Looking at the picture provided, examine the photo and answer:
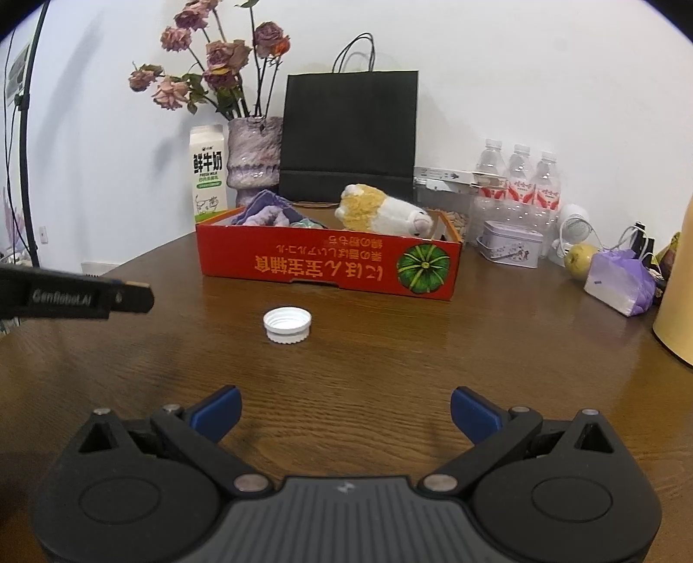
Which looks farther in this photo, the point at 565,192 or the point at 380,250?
the point at 565,192

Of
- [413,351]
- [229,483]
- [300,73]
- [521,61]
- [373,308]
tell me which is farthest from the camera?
[300,73]

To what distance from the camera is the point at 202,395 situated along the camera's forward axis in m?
0.207

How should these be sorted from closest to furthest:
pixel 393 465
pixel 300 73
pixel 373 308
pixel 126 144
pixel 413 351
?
pixel 393 465
pixel 413 351
pixel 373 308
pixel 300 73
pixel 126 144

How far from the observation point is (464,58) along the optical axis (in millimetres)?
478

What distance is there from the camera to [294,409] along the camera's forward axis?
204 mm

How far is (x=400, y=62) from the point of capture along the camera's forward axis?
0.515 m

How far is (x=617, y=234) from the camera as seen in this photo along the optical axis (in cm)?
54.2

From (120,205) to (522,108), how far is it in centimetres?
115.4

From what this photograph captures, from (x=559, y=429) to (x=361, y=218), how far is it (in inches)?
13.26

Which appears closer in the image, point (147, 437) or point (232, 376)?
point (147, 437)

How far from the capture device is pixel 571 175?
52.6cm

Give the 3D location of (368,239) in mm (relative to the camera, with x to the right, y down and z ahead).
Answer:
(23, -79, 344)

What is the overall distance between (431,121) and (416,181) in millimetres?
175

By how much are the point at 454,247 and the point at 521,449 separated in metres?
0.290

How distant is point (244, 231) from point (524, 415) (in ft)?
1.169

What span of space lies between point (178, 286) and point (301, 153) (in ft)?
1.122

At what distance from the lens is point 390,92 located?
457 millimetres

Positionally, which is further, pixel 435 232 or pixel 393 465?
pixel 435 232

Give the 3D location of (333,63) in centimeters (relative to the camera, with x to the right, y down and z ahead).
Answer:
(-3.0, -53.8, 54.3)

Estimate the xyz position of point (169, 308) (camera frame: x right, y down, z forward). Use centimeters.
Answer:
(-20.1, -0.4, 32.3)

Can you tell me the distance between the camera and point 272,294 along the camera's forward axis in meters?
0.363

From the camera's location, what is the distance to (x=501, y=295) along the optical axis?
15.42 inches
